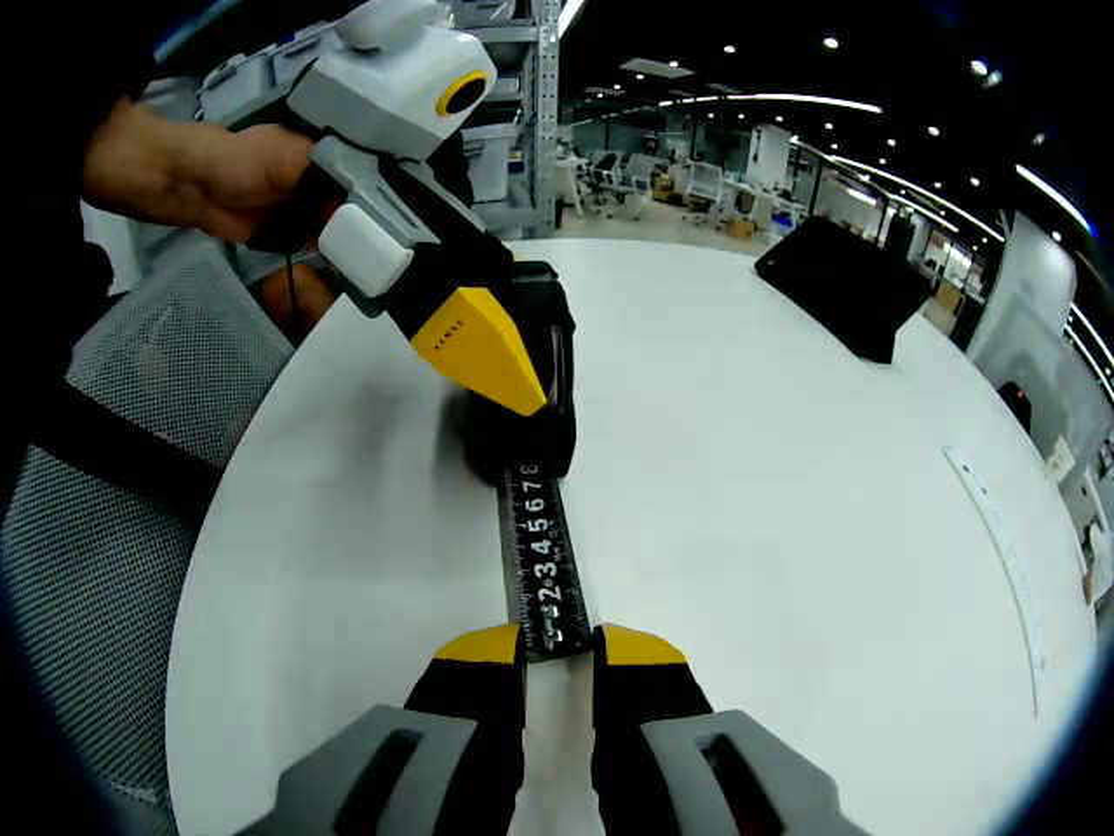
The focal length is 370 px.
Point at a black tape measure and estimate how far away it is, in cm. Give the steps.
Pixel: (543, 579)
Edge pixels: (509, 568), (572, 553)
Apparent size = sqrt((572 - 509)^2 + (568 - 553)^2) = 65 px
Actual size ≈ 2.3 cm
Depth = focal length * actual size / apparent size = 370 * 2.3 / 65 = 13.1 cm
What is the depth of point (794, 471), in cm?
18.4
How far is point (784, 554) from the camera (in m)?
0.148
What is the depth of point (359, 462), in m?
0.177
